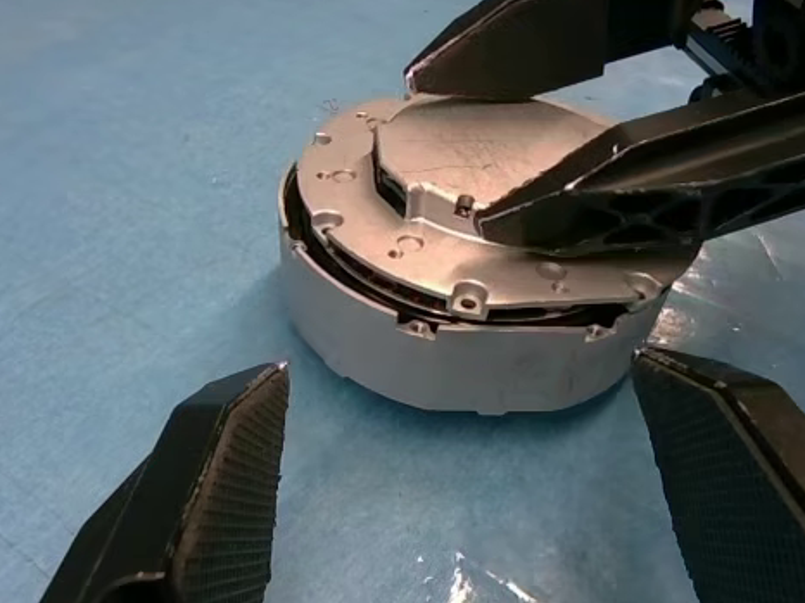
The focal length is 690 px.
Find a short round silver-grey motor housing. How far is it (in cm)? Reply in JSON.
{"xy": [439, 317], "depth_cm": 12.9}
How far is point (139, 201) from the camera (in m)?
0.20
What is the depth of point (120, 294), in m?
0.18
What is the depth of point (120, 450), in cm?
14.4
